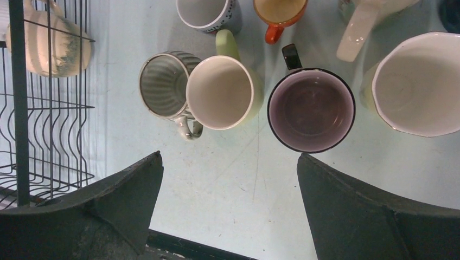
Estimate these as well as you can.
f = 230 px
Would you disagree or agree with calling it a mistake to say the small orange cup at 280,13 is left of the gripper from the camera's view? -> Agree.
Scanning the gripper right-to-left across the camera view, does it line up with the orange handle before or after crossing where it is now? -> Before.
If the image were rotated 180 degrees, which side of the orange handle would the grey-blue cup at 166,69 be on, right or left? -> Right.
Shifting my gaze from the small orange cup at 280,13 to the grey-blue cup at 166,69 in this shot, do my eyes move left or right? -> Left.
